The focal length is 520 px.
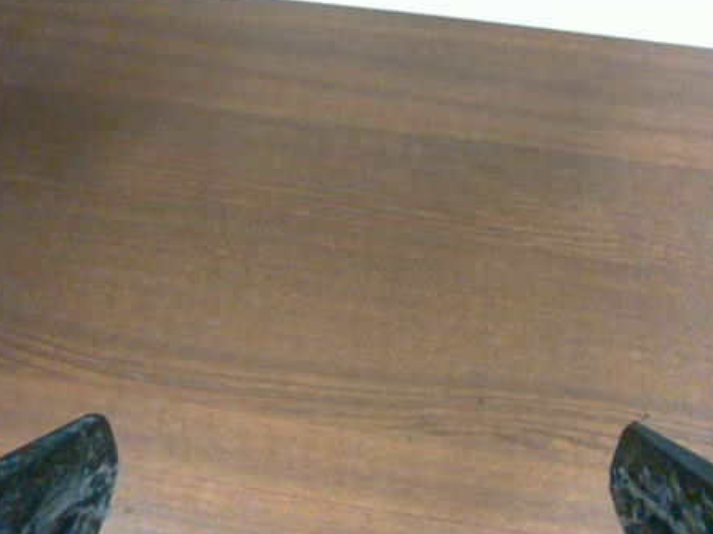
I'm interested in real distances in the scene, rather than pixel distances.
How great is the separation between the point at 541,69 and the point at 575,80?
35 mm

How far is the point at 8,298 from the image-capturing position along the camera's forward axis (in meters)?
0.462

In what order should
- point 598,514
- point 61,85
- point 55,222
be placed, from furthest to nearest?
point 61,85 > point 55,222 > point 598,514

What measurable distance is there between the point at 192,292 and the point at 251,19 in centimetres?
30.4

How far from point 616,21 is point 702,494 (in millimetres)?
572

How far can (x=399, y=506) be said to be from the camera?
0.396 meters

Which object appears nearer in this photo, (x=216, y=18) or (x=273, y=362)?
(x=273, y=362)

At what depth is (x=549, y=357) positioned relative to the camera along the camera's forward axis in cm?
42.8

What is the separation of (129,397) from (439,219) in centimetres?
30.5

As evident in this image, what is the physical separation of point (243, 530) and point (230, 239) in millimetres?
239

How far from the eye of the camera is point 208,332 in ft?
1.461

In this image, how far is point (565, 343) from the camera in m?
0.431

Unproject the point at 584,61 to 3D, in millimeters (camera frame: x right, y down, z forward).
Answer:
(236, -213, 524)

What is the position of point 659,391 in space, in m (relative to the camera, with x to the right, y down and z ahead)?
(0.250, 0.103, 0.416)

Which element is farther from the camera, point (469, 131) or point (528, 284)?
point (469, 131)

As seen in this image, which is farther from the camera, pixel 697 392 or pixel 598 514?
pixel 697 392

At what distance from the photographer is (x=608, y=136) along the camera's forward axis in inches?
19.48

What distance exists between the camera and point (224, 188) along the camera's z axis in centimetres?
49.0

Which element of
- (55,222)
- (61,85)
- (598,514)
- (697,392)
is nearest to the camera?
(598,514)

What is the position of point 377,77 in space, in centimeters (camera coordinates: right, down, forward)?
(2.1, -19.3, 52.5)

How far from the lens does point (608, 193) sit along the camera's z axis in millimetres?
475

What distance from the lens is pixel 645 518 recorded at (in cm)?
8.5

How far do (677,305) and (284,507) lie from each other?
1.210 feet
